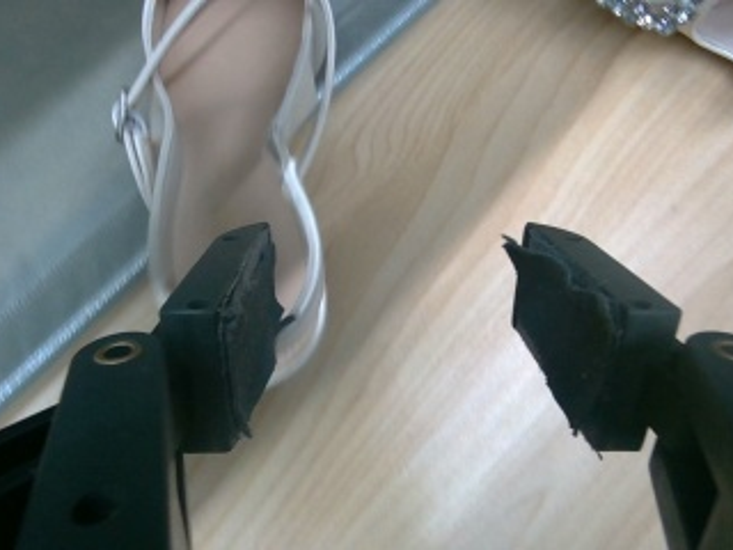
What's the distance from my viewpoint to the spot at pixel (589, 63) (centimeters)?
About 23.8 cm
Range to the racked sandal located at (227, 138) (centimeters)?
About 22.1 cm
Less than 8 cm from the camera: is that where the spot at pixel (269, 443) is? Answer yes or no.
No
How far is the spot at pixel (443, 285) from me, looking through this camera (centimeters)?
About 21.7 cm
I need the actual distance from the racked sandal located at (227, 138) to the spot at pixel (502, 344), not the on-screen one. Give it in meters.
About 0.151 m
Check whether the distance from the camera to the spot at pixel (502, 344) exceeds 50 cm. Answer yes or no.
No
